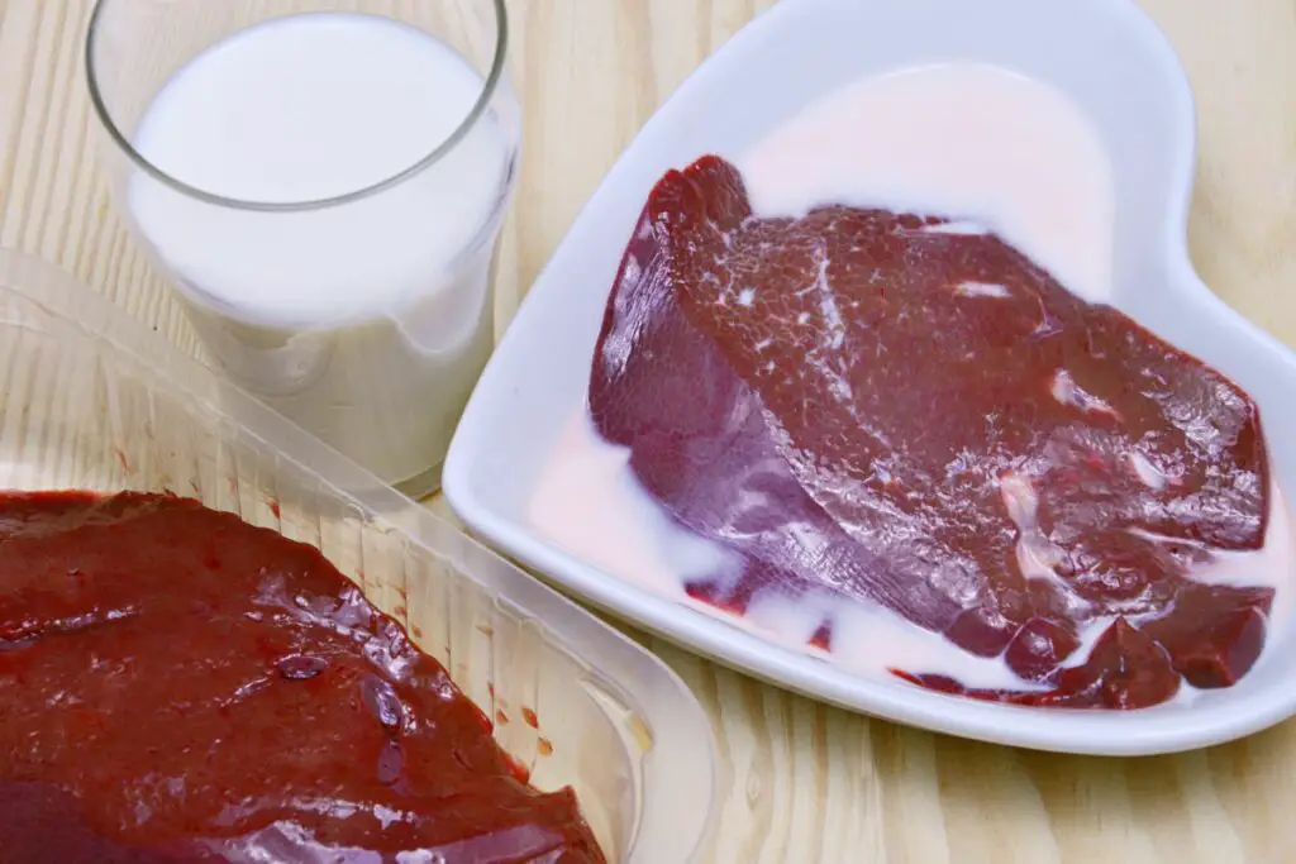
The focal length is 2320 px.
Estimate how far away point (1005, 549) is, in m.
0.45
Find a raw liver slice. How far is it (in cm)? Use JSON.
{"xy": [932, 442], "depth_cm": 46.2}
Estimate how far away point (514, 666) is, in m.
0.43
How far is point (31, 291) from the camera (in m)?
0.45
